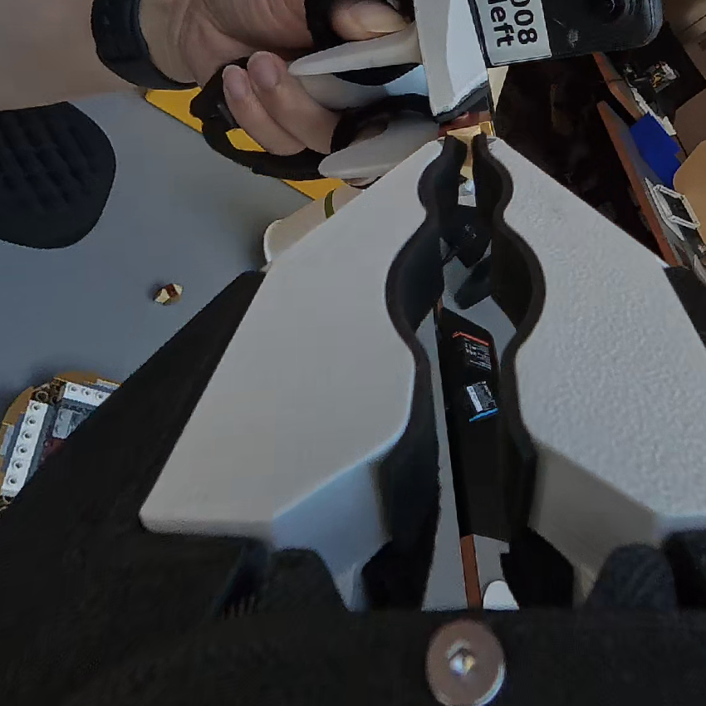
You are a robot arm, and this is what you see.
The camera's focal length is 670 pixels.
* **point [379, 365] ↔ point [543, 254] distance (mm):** 30
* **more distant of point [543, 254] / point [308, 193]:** point [308, 193]
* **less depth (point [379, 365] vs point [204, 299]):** point [379, 365]
